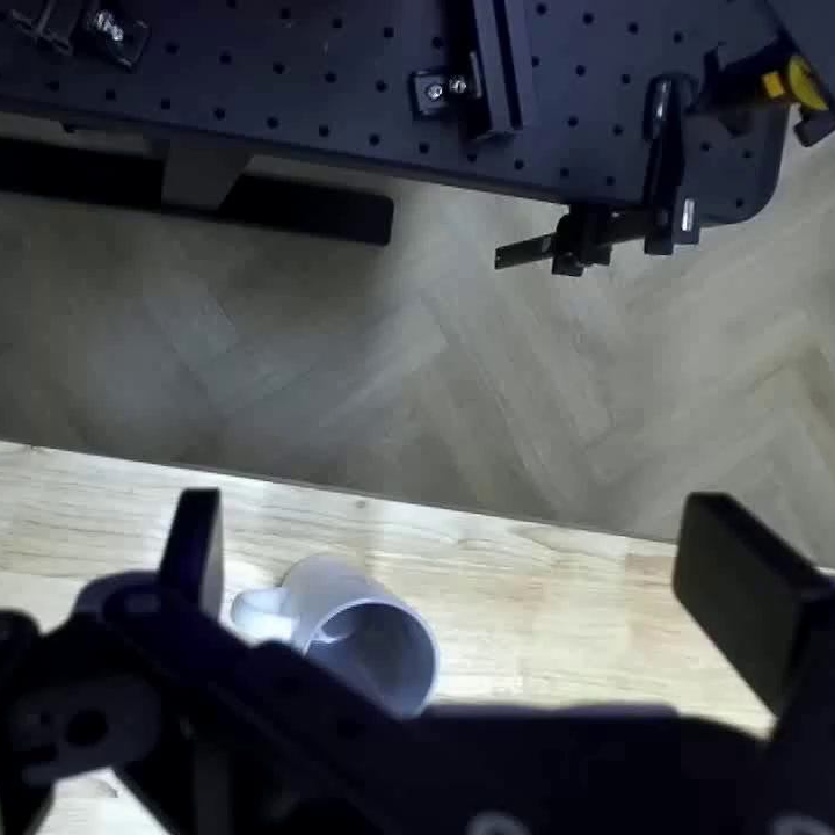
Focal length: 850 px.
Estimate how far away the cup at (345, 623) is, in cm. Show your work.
Real size ≈ 12.1 cm
Edge pixels: (271, 586), (437, 669)
Apparent size = √((437 - 271)² + (669 - 586)²) = 186 px
Depth = focal length · real size / apparent size = 850 · 12.1 / 186 = 55.3 cm
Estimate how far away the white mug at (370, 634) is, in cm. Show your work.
Real size ≈ 12.1 cm
Edge pixels: (273, 586), (439, 669)
Apparent size = √((439 - 273)² + (669 - 586)²) = 186 px
Depth = focal length · real size / apparent size = 850 · 12.1 / 186 = 55.3 cm
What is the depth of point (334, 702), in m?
0.089
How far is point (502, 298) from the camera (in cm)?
133.2
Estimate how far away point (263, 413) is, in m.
1.290
